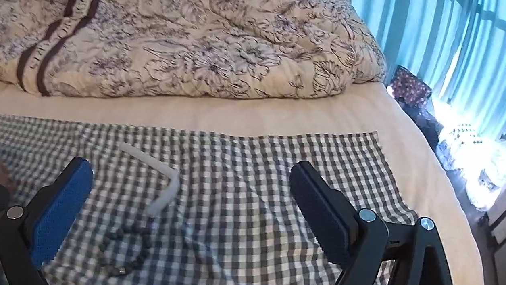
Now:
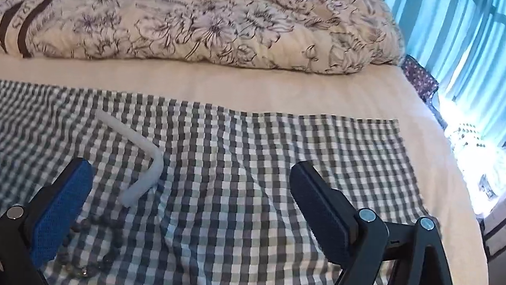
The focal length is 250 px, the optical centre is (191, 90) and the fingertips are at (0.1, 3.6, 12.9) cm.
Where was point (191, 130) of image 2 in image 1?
[199, 154]
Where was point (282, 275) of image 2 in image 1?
[279, 261]
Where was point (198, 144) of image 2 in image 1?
[206, 165]
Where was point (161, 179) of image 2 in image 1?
[178, 194]
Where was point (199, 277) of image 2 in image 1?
[214, 266]
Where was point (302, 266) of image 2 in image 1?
[295, 253]
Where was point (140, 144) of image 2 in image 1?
[159, 168]
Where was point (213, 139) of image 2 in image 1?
[218, 160]
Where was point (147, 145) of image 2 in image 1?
[164, 168]
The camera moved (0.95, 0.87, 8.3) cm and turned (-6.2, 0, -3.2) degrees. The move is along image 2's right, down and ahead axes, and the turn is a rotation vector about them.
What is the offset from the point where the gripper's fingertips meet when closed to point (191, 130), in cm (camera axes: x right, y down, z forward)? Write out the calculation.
Same point in image 1: (199, 154)
Lens distortion: small
Without the rotation = (199, 154) rotated by (6.2, 0, 3.2) degrees = (196, 126)
Parallax in x = 196 − 191 = 5 px, too small to triangulate
Depth ≈ 34.0 cm
Right of the camera = (x − centre x) × depth ÷ focal length = (191 − 191) × 34.0 ÷ 250 = 0.0 cm
Down from the camera = (y − centre y) × depth ÷ focal length = (130 − 90) × 34.0 ÷ 250 = 5.4 cm
Offset = (right, down, depth) − fingertips = (0.0, 5.4, 34.0) − (0.1, 3.6, 12.9) = (-0.1, 1.8, 21.1) cm
Between the fingers? no
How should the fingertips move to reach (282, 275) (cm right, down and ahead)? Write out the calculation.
Same point in image 1: (279, 261)
Lens distortion: large, but it mostly cancels out here
Without the rotation = (279, 261) rotated by (6.2, 0, 3.2) degrees = (265, 228)
Parallax in y = 228 − 275 = -47 px
Pixels from centre = 228 − 90 = 138 px
Depth = (focal length × move down − pixels from centre × move ahead) ÷ parallax = (250 × 0.87 − 138 × 8.3) ÷ (-47) = (217.5 − 1145.4) ÷ (-47) = -927.9 ÷ (-47) = 19.7 cm
Right of the camera ≈ 9.6 cm
Down from the camera ≈ 19.5 cm
Offset = (right, down, depth) − fingertips = (9.6, 19.5, 19.7) − (0.1, 3.6, 12.9) = (9.5, 15.9, 6.8) cm
Between the fingers? no
